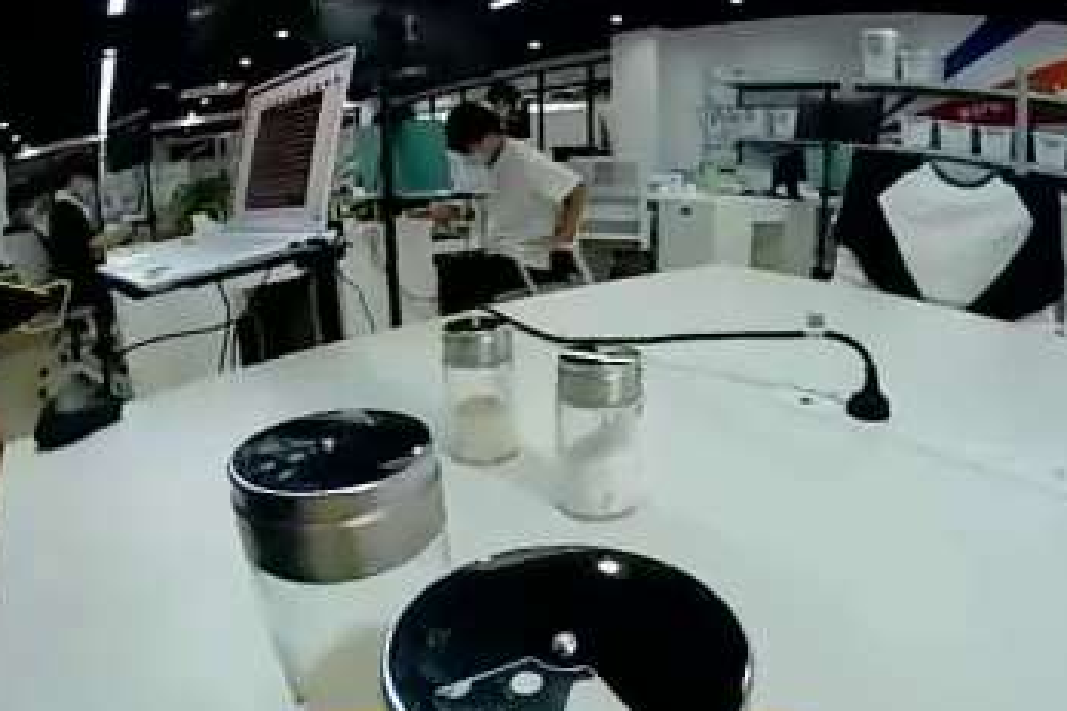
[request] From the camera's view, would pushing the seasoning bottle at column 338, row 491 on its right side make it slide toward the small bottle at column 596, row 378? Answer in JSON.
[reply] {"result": "no"}
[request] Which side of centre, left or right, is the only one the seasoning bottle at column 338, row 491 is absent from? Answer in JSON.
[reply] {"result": "right"}
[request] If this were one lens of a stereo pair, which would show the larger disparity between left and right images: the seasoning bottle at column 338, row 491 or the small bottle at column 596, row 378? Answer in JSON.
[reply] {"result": "the seasoning bottle"}
